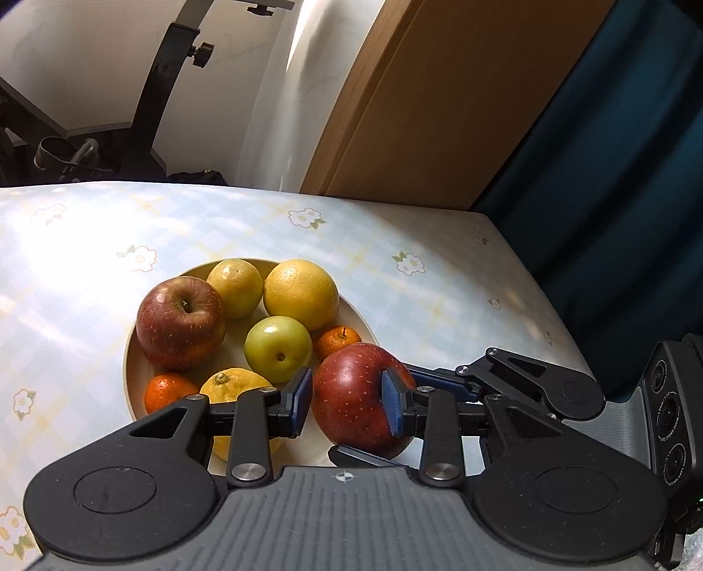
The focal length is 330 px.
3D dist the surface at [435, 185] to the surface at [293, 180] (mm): 248
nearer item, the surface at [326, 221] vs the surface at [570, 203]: surface at [326, 221]
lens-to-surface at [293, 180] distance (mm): 558
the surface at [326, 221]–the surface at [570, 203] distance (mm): 452
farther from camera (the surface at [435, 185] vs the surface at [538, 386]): surface at [435, 185]
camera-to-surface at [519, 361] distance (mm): 187
